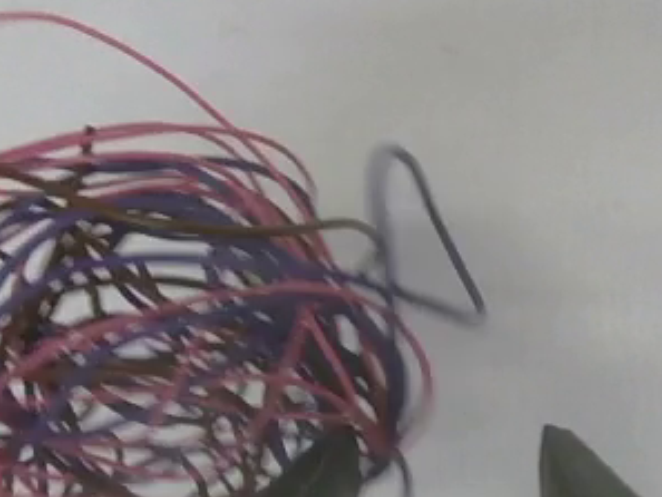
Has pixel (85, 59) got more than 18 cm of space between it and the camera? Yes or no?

Yes

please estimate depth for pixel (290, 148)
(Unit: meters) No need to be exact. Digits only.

0.35

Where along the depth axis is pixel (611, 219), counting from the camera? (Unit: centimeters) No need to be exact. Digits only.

30

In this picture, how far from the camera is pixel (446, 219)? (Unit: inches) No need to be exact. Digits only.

13

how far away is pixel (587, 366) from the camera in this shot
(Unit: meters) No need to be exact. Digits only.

0.30

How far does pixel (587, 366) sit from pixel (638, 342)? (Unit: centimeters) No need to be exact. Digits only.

2

